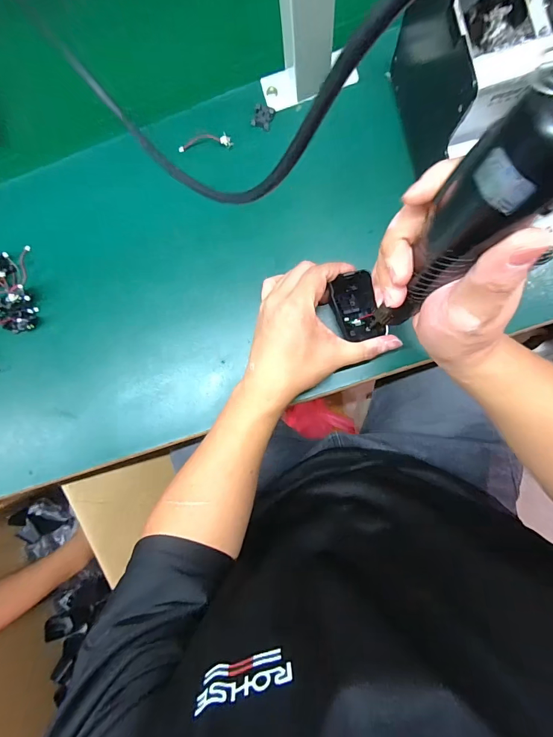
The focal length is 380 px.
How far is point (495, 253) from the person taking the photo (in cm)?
17.4

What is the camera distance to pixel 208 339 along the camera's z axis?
1.375 feet

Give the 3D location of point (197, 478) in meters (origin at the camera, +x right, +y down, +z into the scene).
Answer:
(-0.074, 0.103, 0.357)

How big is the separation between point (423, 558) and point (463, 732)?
0.13m

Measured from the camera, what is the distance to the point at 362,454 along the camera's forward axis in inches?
20.07

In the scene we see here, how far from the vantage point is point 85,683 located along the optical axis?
0.846ft

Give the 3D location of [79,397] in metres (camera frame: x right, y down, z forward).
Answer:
(-0.227, 0.033, 0.439)

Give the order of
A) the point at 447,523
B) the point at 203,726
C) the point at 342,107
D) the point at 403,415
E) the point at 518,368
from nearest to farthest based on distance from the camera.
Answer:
the point at 203,726 → the point at 518,368 → the point at 447,523 → the point at 342,107 → the point at 403,415

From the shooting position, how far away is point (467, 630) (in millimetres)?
222

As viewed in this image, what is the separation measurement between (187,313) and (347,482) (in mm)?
268

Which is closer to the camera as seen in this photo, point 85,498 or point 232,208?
point 232,208

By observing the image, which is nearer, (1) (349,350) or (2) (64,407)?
(1) (349,350)

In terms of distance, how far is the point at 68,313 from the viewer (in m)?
0.43

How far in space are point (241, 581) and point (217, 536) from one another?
1.68 inches

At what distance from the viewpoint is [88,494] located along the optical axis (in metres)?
0.56

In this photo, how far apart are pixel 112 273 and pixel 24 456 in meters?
0.23

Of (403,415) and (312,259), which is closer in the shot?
(312,259)

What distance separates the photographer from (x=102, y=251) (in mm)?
426

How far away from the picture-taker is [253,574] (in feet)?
1.10

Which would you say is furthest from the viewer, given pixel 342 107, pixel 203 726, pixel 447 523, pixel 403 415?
pixel 403 415

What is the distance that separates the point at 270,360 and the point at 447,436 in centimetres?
30.2

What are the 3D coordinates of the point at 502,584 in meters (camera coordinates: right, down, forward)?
(0.152, 0.145, 0.257)

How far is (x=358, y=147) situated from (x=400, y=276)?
27.1 centimetres
